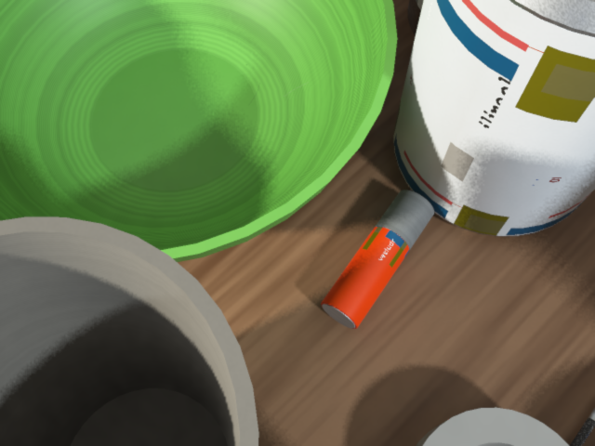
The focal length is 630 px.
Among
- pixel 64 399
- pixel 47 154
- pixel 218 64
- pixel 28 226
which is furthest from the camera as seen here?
pixel 218 64

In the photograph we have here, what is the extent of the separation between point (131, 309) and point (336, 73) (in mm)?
121

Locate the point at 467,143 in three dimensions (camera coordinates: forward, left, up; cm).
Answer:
(17.8, -4.8, 2.3)

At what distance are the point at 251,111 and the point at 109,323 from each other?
0.378 feet

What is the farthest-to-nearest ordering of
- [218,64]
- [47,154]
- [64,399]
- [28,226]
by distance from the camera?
[218,64]
[47,154]
[64,399]
[28,226]

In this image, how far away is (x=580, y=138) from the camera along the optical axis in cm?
15.9

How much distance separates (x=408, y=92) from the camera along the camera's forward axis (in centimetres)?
20.0

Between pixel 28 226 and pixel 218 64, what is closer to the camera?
pixel 28 226

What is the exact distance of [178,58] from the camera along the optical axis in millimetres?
252

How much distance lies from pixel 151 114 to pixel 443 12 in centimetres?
12.7

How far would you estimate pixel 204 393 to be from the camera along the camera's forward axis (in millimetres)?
175

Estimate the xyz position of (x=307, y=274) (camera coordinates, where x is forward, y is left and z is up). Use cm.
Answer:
(21.8, -0.3, -1.8)

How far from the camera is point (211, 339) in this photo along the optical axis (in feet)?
0.369

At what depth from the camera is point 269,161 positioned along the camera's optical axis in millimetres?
230

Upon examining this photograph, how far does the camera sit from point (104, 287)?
0.134 meters

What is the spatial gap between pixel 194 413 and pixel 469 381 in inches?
3.47

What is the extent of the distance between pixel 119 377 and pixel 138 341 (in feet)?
0.105

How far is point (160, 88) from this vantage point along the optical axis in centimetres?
24.6

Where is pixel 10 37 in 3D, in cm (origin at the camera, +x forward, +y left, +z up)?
(23.1, 10.6, 6.8)

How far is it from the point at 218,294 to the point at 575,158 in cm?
12.0

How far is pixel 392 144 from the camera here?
0.239 metres

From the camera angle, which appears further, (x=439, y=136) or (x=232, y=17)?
(x=232, y=17)

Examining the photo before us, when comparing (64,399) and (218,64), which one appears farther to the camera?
(218,64)
